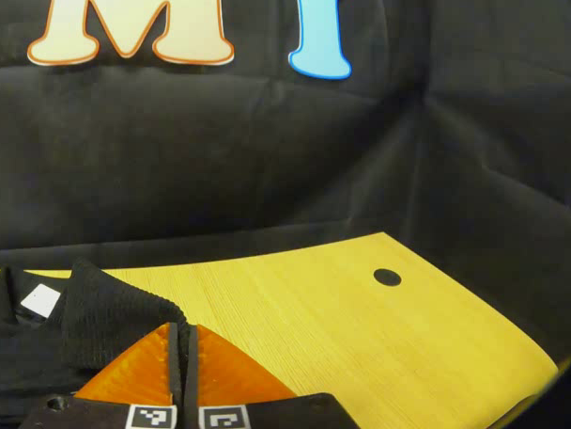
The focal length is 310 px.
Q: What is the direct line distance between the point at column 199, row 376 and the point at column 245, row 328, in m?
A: 0.270 meters
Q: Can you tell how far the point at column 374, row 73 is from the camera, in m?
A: 0.661 meters
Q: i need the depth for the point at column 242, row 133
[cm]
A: 50.8 centimeters
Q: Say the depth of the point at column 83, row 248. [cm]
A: 41.5 centimeters
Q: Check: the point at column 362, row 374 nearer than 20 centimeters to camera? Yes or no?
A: no
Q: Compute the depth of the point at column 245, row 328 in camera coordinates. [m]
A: 0.338 meters
